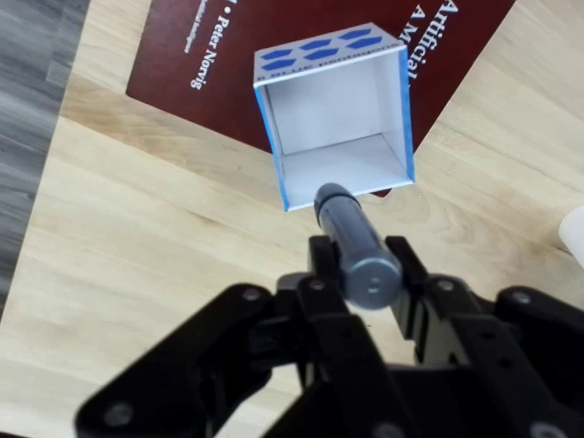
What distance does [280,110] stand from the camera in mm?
361

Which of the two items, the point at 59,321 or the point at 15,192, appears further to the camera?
the point at 15,192

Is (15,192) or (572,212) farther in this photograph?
(15,192)

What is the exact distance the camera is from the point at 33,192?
4.487 ft

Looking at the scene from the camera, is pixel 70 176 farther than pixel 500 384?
Yes

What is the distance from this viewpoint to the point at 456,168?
44.7 centimetres

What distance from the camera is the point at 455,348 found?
10.0 cm

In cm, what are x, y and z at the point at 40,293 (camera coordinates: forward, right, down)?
(48.8, -27.9, 8.3)

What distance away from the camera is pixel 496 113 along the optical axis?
16.55 inches

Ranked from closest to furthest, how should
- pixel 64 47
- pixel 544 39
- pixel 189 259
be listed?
1. pixel 544 39
2. pixel 189 259
3. pixel 64 47

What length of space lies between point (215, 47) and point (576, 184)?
382mm

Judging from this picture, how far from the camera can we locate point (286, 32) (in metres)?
0.34

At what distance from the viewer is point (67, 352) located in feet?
1.75

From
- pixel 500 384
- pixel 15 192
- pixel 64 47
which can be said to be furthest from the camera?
pixel 15 192

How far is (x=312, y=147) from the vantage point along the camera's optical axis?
381 millimetres

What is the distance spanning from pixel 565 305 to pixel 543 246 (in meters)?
0.44

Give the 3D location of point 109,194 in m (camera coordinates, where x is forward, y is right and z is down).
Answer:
(0.433, -0.178, -0.024)

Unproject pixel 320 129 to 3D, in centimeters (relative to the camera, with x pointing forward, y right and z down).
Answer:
(37.2, 2.3, -7.4)

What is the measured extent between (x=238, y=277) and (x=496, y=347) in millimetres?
416

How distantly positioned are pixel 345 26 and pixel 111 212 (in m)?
0.28

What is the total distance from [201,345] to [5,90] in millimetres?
1398

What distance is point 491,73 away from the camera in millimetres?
401

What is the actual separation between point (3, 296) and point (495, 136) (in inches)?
67.44
